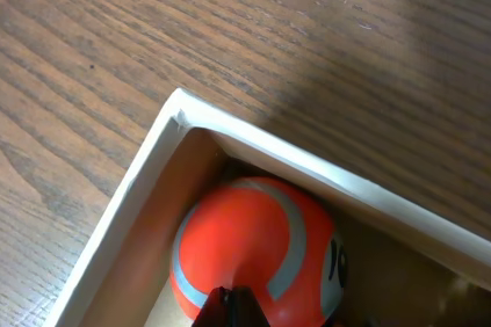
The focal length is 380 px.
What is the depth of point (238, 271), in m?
0.099
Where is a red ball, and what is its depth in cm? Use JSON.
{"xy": [259, 242], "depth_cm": 10.2}
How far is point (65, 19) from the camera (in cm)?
18.0
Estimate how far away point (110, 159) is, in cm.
17.5
